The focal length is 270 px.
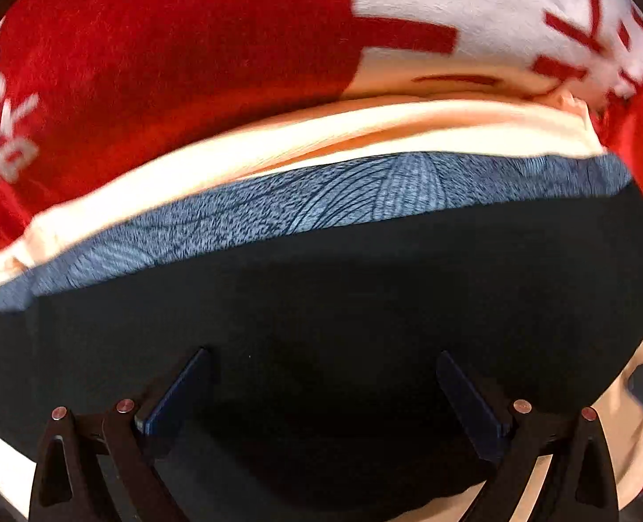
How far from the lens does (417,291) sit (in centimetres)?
11.9

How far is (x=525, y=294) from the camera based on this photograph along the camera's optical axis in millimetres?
109

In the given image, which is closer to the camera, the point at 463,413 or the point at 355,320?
the point at 463,413

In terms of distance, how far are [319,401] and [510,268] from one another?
11.3 cm

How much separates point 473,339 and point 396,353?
0.038 meters

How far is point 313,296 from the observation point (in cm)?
12.5

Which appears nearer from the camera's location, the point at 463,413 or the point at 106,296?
the point at 463,413

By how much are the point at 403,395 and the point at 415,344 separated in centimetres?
2.4

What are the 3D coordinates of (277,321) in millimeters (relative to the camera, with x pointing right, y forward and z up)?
(-20, 123, -28)

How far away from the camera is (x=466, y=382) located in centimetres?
8.1

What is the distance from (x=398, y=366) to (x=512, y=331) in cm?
6.0

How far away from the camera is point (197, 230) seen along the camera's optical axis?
0.441 ft

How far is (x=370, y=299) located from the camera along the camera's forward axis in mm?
121

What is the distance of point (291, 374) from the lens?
0.115 meters

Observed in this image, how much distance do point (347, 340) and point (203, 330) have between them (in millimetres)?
71

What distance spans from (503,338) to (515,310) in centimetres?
1.6

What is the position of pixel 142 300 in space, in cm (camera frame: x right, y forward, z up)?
(-10.6, 13.5, -2.3)

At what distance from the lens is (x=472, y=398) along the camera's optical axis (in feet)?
0.247

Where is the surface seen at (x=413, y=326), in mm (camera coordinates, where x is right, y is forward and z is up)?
(41, 115, -29)

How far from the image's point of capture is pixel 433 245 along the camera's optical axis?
123mm

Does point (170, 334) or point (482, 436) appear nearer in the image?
point (482, 436)
